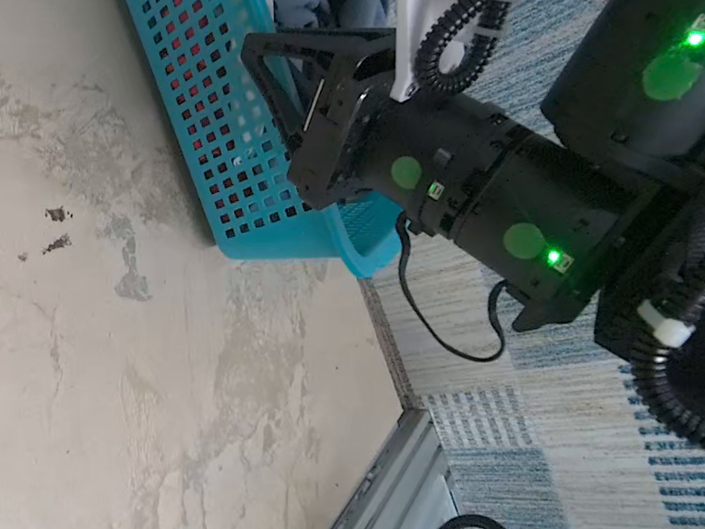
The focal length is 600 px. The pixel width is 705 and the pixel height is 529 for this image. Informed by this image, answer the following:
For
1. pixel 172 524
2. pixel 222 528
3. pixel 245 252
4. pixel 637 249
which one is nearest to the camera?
pixel 637 249

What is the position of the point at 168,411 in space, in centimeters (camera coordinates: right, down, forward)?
(-12.0, 9.2, 38.4)

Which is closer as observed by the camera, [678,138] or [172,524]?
[678,138]

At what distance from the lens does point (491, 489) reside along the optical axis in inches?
29.41

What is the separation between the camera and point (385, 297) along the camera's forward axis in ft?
2.389

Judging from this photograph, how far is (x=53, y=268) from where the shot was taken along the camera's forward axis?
0.325 metres

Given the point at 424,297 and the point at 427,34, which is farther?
the point at 424,297

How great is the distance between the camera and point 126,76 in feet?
1.380

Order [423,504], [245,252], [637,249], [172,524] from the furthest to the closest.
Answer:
[423,504] → [245,252] → [172,524] → [637,249]

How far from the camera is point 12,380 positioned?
0.284m

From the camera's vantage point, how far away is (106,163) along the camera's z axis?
15.12 inches

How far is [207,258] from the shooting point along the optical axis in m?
0.457

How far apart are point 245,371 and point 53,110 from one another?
232mm

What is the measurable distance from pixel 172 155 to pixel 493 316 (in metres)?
0.363

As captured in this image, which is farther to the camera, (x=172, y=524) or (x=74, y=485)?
(x=172, y=524)

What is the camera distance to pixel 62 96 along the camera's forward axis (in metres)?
0.361

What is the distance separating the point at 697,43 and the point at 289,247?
0.238m

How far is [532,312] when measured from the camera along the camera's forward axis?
0.312 meters

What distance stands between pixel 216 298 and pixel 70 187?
0.146 meters

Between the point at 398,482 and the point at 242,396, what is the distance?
0.247 metres

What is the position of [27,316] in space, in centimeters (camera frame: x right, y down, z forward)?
(-17.8, 2.7, 30.0)

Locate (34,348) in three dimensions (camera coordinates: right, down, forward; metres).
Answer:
(-0.174, 0.043, 0.300)

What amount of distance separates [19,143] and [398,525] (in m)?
0.486
